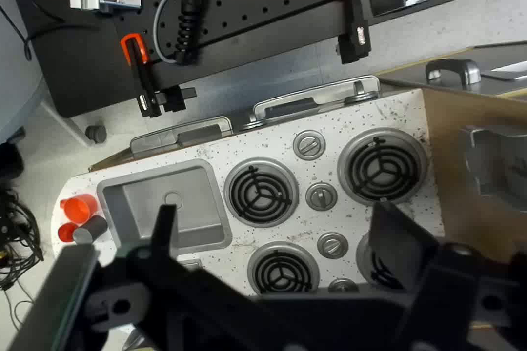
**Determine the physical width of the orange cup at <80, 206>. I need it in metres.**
It measures about 0.065 metres.

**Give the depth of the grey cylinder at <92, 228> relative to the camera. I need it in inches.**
About 27.5 inches from the camera.

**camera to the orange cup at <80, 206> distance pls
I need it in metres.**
It's about 0.707 metres away.

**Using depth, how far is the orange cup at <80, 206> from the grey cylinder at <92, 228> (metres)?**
Close to 0.051 metres.

